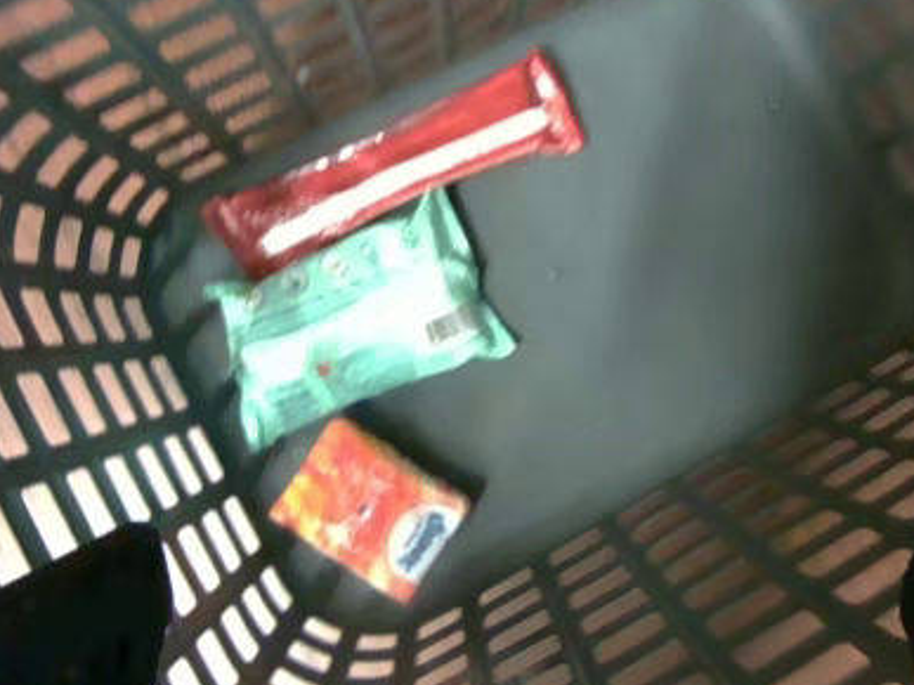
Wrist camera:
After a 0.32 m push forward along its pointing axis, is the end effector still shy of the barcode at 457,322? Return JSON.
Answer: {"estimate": false}
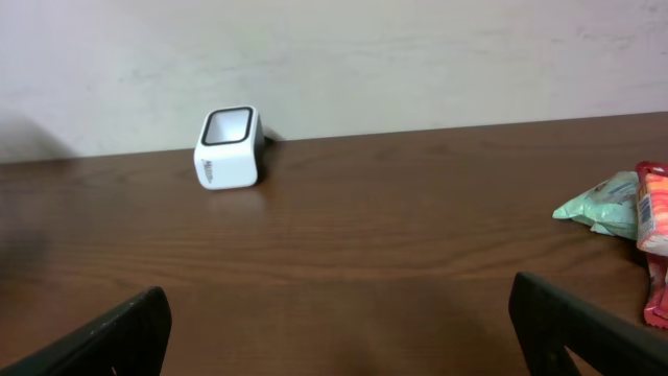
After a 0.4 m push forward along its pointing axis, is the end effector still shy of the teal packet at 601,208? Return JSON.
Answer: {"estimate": false}
